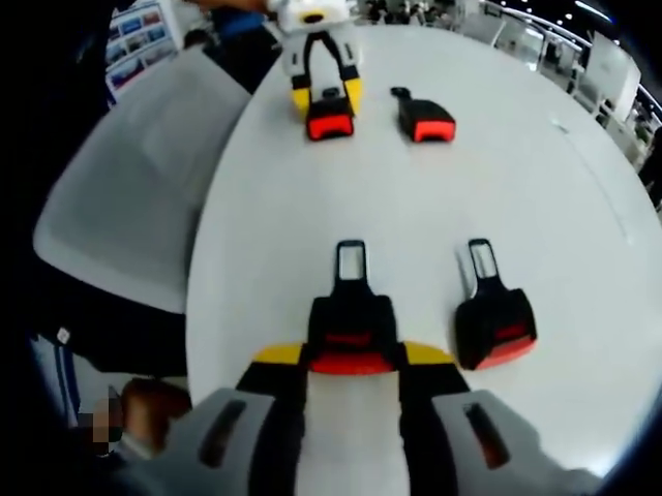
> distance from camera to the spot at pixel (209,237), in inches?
7.4 in
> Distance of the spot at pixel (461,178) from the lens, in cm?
17.5 cm
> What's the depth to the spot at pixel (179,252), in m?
0.191 m
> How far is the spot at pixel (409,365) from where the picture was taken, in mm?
83 mm
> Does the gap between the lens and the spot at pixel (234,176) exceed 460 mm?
no
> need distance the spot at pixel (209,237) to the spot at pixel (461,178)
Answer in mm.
249 mm
